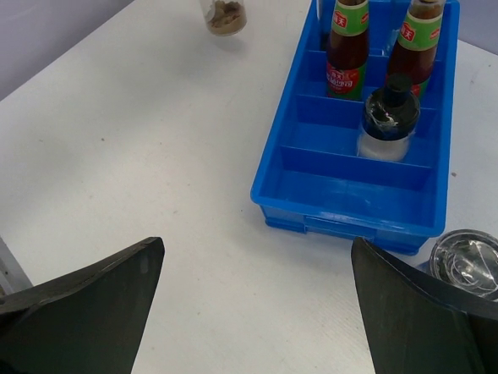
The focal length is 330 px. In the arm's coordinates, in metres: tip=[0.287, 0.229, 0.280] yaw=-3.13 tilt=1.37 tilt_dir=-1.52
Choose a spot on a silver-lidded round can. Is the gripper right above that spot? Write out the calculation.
Silver-lidded round can: at (470, 260)
Spot straight below the gripper: (298, 327)
Error right in the picture ~ 0.144 m
Error up in the picture ~ 0.029 m
Picture right, in the arm's axes = (cos(yaw), sin(yaw)) = (cos(-3.13), sin(-3.13)) = (-1.000, -0.012)
Picture up, in the arm's axes = (-sin(yaw), cos(yaw)) = (0.012, -1.000)
Move = error right * picture right + error up * picture up = 0.144 * (-1.000, -0.012) + 0.029 * (0.012, -1.000) = (-0.144, -0.031) m
New position = tip + move = (0.287, 0.229) + (-0.144, -0.031) = (0.143, 0.198) m
Length of the move = sqrt((-0.144)**2 + (-0.031)**2) = 0.147 m
Lined up (within 0.02 m)? 0.147 >= 0.02, so no
